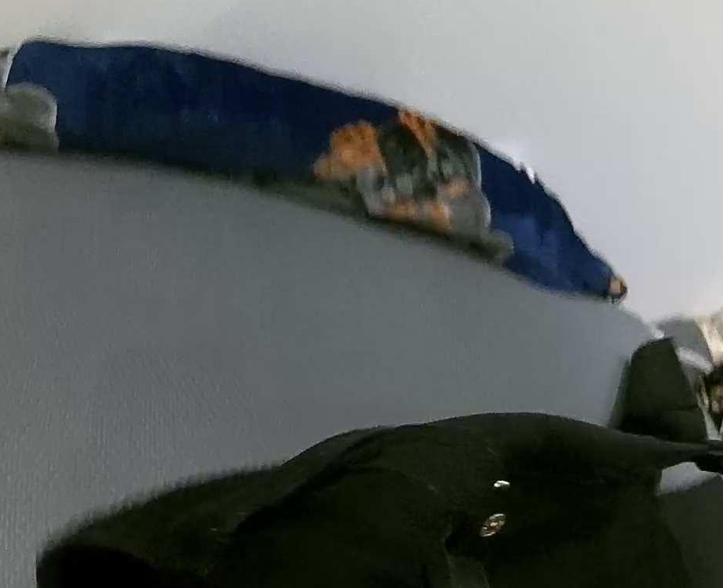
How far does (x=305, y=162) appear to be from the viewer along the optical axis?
1.495 ft

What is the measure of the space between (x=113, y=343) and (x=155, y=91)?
0.234m

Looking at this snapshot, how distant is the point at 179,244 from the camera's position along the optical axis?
0.355m

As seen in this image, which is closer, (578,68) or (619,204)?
(578,68)

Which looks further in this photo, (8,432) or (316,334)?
(316,334)

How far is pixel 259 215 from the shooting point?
0.435m

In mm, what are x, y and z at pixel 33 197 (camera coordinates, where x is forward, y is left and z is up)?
(313, 258, 90)

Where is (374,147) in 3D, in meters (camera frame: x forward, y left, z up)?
(0.477, -0.012, 0.151)

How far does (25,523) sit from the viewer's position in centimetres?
16.1

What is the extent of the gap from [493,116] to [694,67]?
366mm

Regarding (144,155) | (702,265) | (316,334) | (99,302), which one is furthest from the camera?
(702,265)

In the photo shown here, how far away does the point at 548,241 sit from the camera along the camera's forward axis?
622 millimetres

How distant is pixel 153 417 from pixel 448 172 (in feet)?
1.344

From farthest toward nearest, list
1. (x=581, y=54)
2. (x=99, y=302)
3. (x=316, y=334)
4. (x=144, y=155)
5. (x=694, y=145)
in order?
1. (x=694, y=145)
2. (x=581, y=54)
3. (x=144, y=155)
4. (x=316, y=334)
5. (x=99, y=302)

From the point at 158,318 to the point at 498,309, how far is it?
1.229 feet

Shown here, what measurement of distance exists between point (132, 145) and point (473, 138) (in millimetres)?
412

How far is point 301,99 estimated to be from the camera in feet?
1.414

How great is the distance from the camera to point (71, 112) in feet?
1.106

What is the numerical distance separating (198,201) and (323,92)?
0.528 feet

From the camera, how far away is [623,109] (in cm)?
60.2

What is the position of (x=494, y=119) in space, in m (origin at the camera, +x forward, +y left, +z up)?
(0.583, -0.167, 0.234)

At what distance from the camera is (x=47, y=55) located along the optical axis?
330 millimetres

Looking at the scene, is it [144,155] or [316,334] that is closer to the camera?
[316,334]
